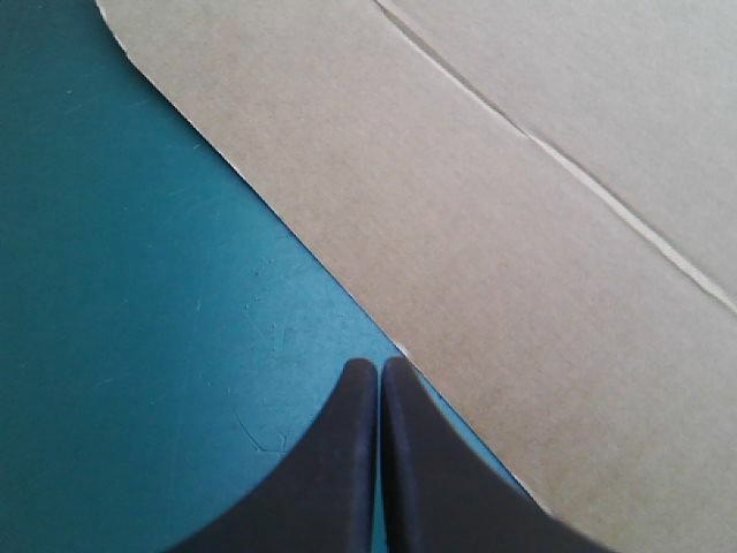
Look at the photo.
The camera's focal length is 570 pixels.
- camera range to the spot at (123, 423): 0.229 meters.
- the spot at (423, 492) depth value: 0.072 meters.
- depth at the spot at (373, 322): 0.239 meters.
